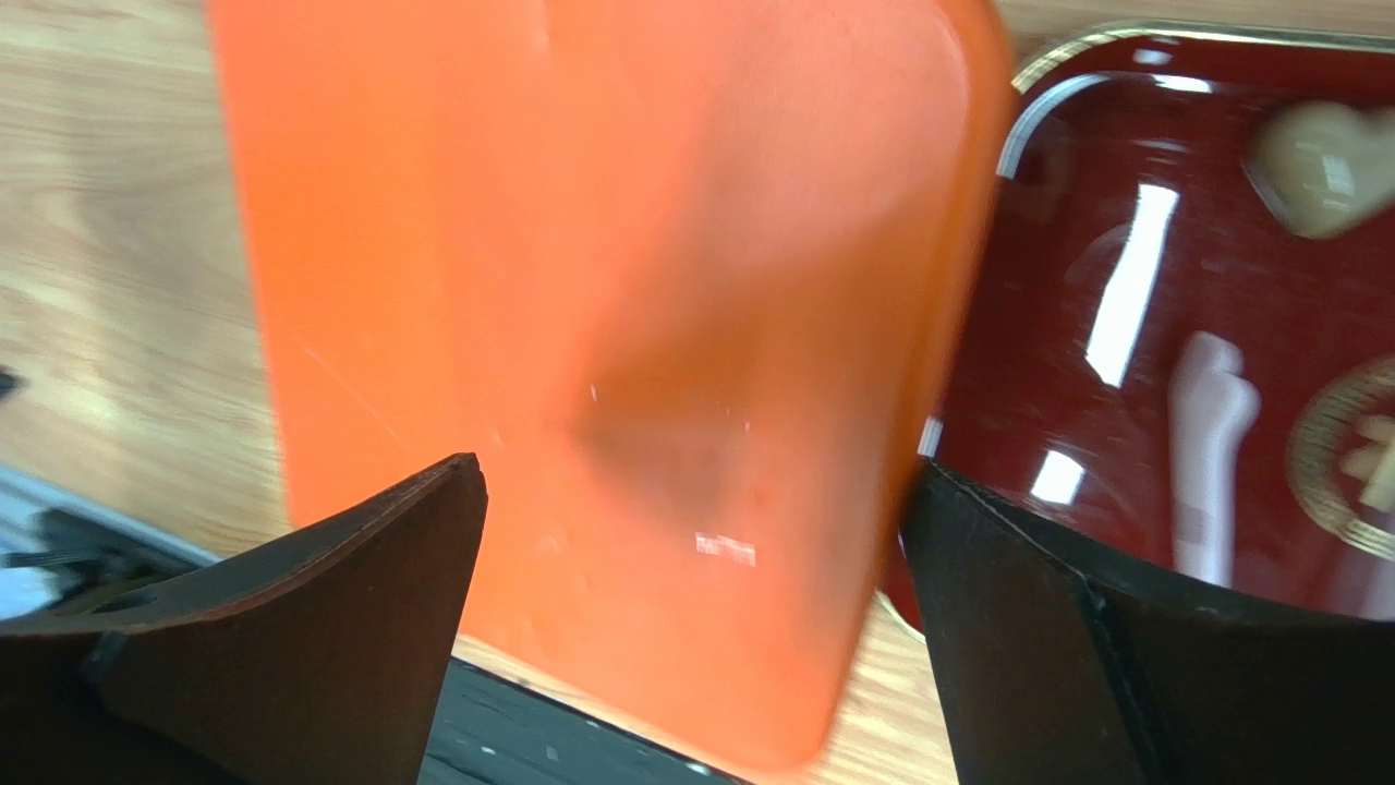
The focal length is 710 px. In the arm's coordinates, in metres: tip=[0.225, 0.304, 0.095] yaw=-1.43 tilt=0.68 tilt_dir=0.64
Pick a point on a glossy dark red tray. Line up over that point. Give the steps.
Glossy dark red tray: at (1140, 257)
Where the gripper would land: (778, 375)
Offset right in the image ≈ 0.091 m
Offset up in the image ≈ 0.040 m
Image right, in the arm's axes = (cos(yaw), sin(yaw)) = (cos(-1.43), sin(-1.43)) = (0.140, -0.990)
Image up, in the arm's axes = (-sin(yaw), cos(yaw)) = (0.990, 0.140)
Move = offset right × image right + offset up × image up = 0.091 × (0.140, -0.990) + 0.040 × (0.990, 0.140) = (0.052, -0.084) m
Target = tip + move = (0.225, 0.304) + (0.052, -0.084) = (0.277, 0.220) m
Length of the move = √(0.052² + (-0.084)²) = 0.099 m
Already lined up (within 0.02 m)? 0.099 ≥ 0.02, so no
